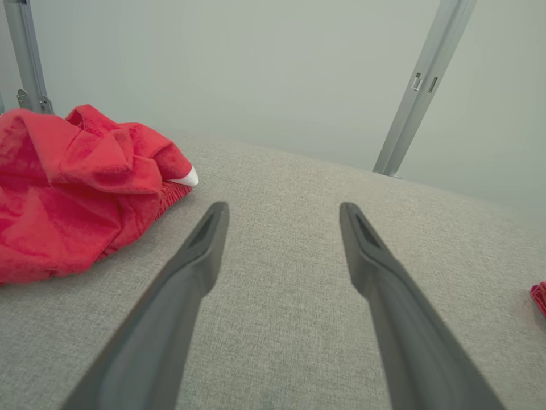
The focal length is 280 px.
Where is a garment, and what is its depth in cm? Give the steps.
Location: (56, 187)
Endpoints: (28, 111), (64, 274)
Span in pixels = √((64 - 28)² + (274 - 111)²) = 167 px
True span ≈ 11.3 cm
Distance from the camera = focal length × true span / span in pixels = 280 × 11.3 / 167 = 18.9 cm
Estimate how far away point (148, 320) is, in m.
0.064
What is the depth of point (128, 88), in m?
0.754
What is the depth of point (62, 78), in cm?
76.1
